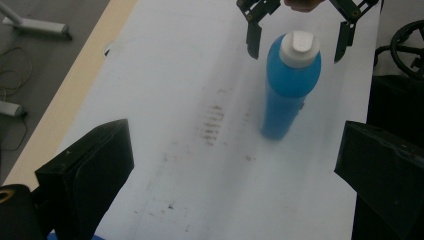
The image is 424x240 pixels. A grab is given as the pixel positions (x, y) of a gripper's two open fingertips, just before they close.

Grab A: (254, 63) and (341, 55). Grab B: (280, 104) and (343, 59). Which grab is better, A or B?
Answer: A

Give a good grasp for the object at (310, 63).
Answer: [[264, 87], [323, 37]]

